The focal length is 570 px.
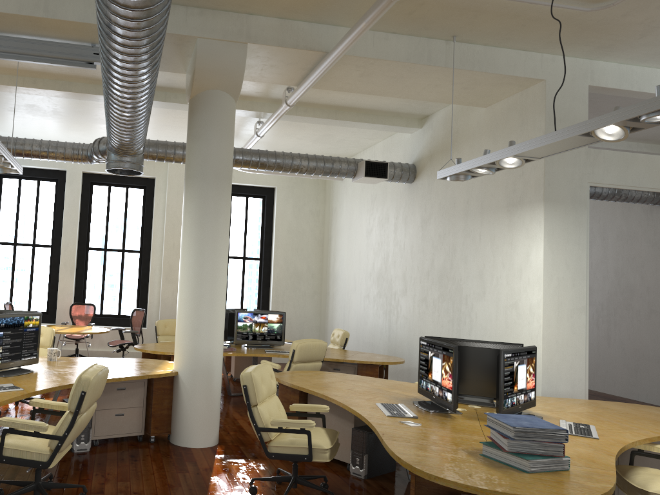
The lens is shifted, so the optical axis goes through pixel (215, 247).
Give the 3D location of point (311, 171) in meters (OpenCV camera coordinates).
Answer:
(1.49, -1.19, 8.87)

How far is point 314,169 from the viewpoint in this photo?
886cm

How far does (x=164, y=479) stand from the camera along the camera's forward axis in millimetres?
4810

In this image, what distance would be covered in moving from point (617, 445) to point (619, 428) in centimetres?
65

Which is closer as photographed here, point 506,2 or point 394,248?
point 506,2

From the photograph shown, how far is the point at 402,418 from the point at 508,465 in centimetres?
110

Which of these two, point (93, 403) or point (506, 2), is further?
point (506, 2)

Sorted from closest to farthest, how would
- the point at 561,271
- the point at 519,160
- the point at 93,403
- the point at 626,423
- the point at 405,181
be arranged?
the point at 93,403 < the point at 626,423 < the point at 519,160 < the point at 561,271 < the point at 405,181

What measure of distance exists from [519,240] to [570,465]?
3.94 m

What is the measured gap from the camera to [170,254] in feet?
40.3

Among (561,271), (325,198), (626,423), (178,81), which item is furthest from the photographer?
(325,198)

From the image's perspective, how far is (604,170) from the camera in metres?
6.44

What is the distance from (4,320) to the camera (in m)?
5.20

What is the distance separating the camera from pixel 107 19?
3.81 m

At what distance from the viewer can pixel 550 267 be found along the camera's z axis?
20.5 ft

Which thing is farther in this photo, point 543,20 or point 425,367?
point 543,20

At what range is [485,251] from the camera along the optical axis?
726cm

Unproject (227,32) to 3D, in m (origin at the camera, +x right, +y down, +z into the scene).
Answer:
(0.12, -2.18, 5.80)

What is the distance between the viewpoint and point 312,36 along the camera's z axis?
5.95 metres

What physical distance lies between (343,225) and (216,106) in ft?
21.7

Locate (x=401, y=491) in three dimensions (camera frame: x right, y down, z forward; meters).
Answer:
(1.58, 2.07, 4.84)

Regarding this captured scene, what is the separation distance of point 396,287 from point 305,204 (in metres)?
4.03

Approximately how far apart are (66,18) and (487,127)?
533 cm
